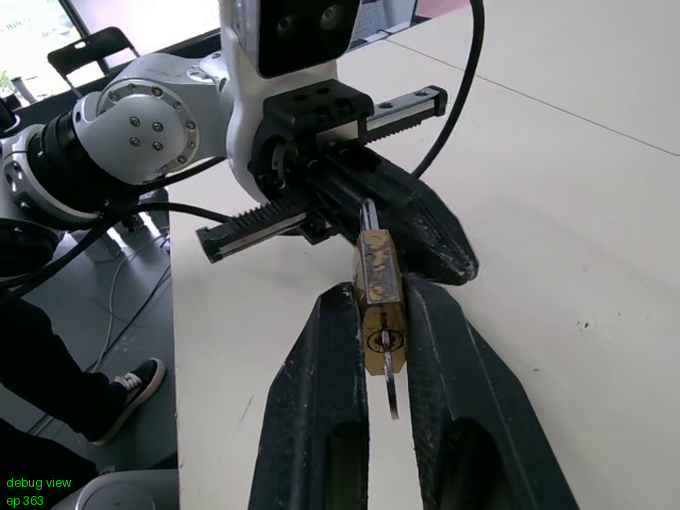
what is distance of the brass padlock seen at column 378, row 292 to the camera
88mm

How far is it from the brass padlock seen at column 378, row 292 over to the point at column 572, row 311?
190mm

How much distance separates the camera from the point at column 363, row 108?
175mm

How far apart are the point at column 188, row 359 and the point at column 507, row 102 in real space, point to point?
376mm

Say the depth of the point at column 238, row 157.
191mm

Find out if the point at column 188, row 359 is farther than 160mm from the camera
yes

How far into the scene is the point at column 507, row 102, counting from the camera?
416mm

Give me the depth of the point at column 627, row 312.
222mm

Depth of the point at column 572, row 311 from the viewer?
231mm

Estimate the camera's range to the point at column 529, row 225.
287mm

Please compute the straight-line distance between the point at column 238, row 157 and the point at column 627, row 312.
216mm

